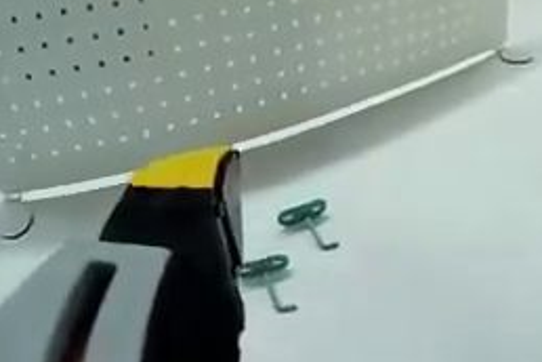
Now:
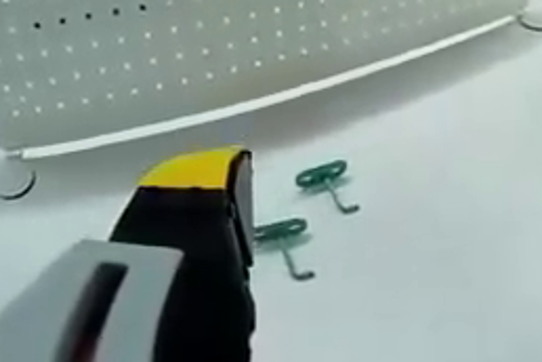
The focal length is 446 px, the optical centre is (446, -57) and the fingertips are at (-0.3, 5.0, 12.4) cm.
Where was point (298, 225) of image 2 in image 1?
[281, 261]
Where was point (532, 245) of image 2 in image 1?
[513, 273]
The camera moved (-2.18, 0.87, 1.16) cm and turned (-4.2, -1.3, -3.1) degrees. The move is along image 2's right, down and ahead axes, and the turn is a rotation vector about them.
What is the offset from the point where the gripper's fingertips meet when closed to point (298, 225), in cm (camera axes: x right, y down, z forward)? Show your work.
In image 1: (281, 261)
Lens distortion: too large to triangulate
Depth by eye ≈ 24.9 cm
Right of the camera ≈ -10.2 cm
Down from the camera ≈ 19.4 cm
From the fingertips = (right, down, depth) - fingertips = (-10.2, 19.4, 24.9) - (-0.3, 5.0, 12.4) = (-9.9, 14.4, 12.5) cm
Between the fingers? no
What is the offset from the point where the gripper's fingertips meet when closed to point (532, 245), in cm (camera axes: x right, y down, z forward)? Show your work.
In image 1: (513, 273)
Lens distortion: too large to triangulate
Depth by eye ≈ 25.8 cm
Right of the camera ≈ 6.1 cm
Down from the camera ≈ 21.3 cm
From the fingertips = (right, down, depth) - fingertips = (6.1, 21.3, 25.8) - (-0.3, 5.0, 12.4) = (6.4, 16.3, 13.4) cm
Between the fingers? no
